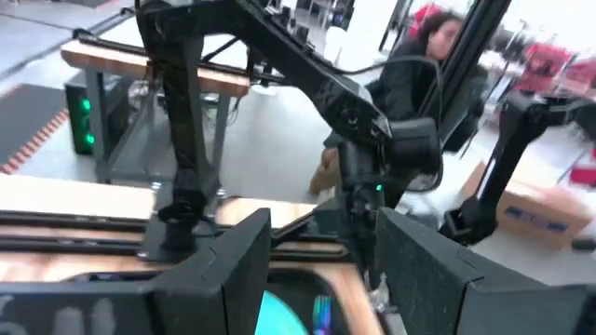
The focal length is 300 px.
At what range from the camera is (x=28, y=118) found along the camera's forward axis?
6.916ft

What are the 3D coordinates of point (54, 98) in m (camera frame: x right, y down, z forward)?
(-1.979, -0.579, 2.403)

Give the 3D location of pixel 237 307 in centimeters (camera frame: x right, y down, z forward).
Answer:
(-1.4, 3.0, 6.6)

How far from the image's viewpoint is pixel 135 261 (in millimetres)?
513

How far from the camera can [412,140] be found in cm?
38.2

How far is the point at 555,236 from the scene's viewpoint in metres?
2.472

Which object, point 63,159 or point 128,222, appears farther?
point 63,159

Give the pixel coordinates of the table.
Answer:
[317,212]

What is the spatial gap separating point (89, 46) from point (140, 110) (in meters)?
0.887

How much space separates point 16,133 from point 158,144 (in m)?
0.906

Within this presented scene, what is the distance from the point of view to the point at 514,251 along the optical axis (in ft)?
7.725

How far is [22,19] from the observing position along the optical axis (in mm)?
3564

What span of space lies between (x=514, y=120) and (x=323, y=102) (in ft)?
1.191

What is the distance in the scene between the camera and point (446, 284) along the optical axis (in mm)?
65

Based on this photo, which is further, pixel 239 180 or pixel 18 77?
pixel 18 77

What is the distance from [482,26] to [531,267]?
2.531 m

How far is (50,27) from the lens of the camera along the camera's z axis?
3.600 meters

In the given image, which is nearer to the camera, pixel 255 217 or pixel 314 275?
pixel 255 217
